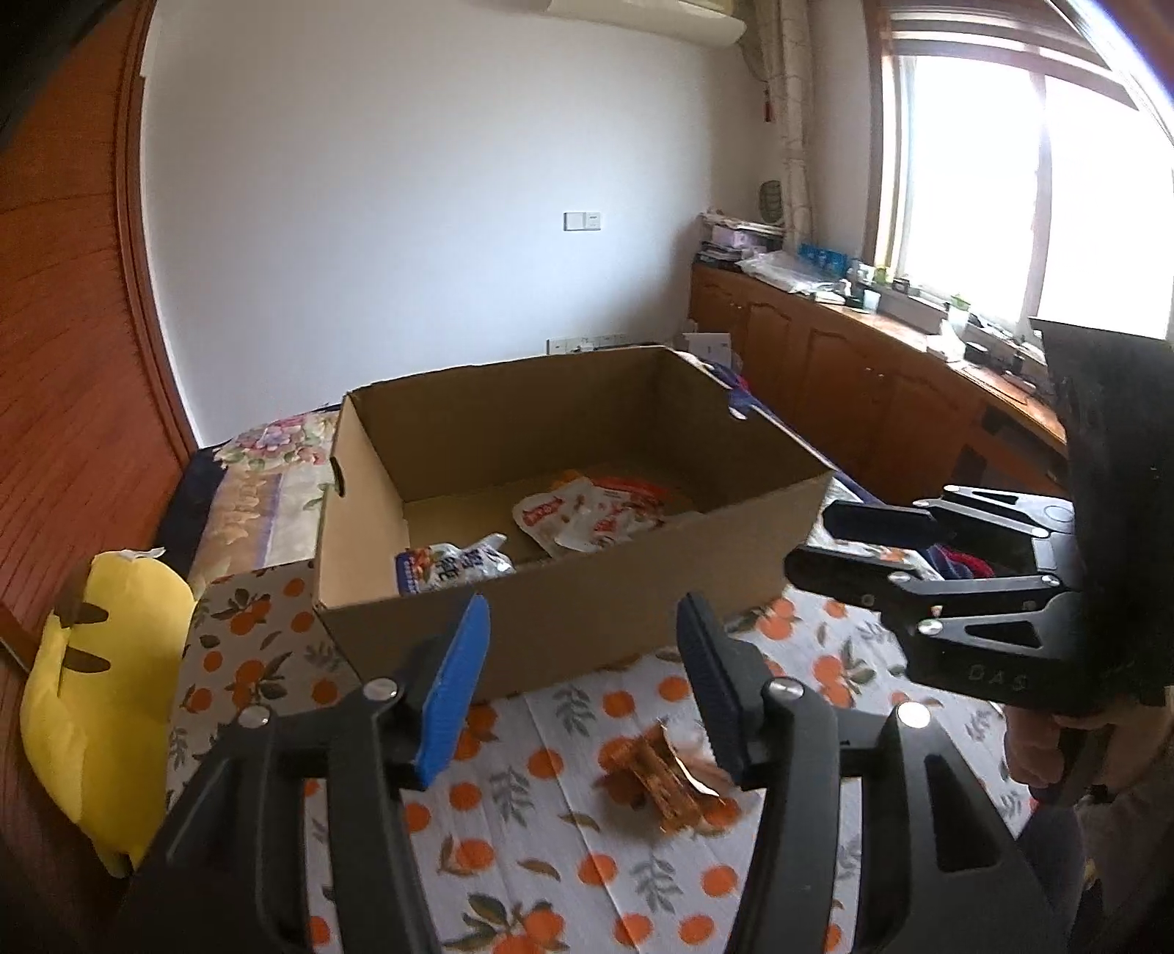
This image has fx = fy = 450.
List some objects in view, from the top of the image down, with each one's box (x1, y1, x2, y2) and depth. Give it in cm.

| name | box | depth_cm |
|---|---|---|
| clear plastic bag | [738, 250, 836, 294] | 159.1 |
| wooden cabinet | [690, 266, 1062, 504] | 118.5 |
| white wall socket | [547, 334, 630, 354] | 207.9 |
| cardboard box | [315, 346, 830, 698] | 40.1 |
| red and white plastic package | [514, 476, 666, 556] | 36.7 |
| brown snack wrapper | [596, 721, 739, 834] | 19.8 |

